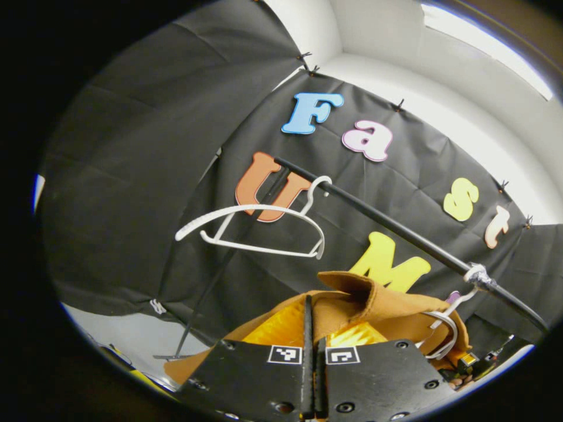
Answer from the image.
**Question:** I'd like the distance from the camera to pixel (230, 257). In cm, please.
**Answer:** Roughly 42.5 centimetres.

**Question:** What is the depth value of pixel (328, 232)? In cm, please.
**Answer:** Roughly 73.4 centimetres.

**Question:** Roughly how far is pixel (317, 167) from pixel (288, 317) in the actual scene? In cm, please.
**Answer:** Roughly 77.4 centimetres.

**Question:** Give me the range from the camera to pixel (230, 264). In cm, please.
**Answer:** Roughly 84.6 centimetres.

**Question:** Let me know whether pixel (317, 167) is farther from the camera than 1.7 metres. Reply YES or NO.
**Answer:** NO.

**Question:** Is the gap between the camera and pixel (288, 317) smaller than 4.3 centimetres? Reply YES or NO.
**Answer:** NO.

